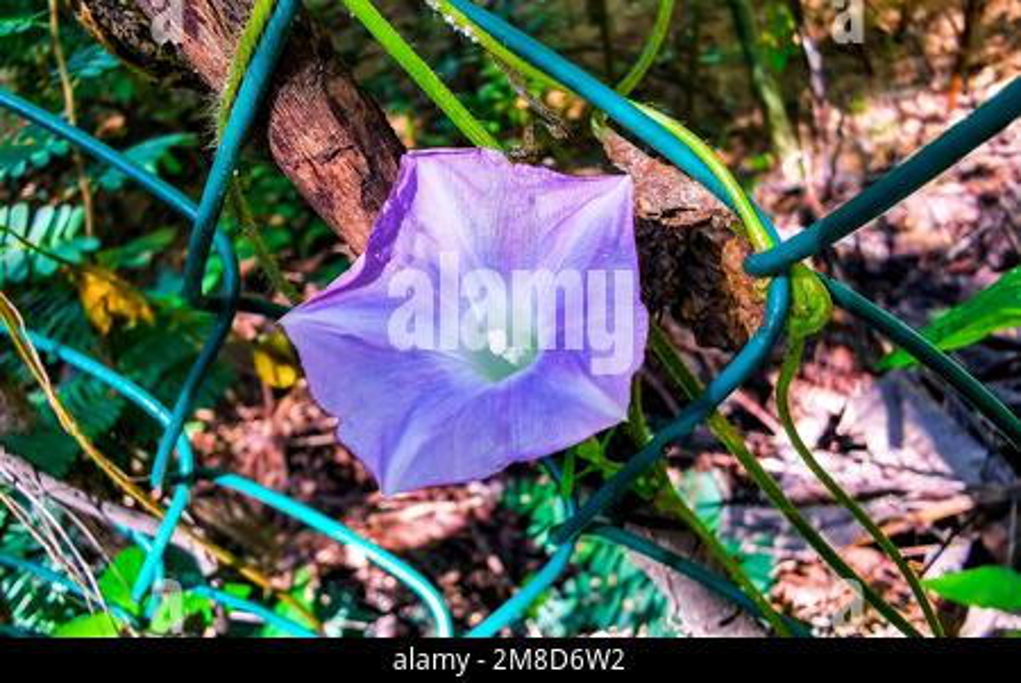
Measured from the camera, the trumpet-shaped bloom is 31.1 cm away.
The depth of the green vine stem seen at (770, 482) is 35.1 cm.
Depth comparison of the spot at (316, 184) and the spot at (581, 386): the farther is the spot at (316, 184).
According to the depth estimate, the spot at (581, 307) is 29.2 cm from the camera.
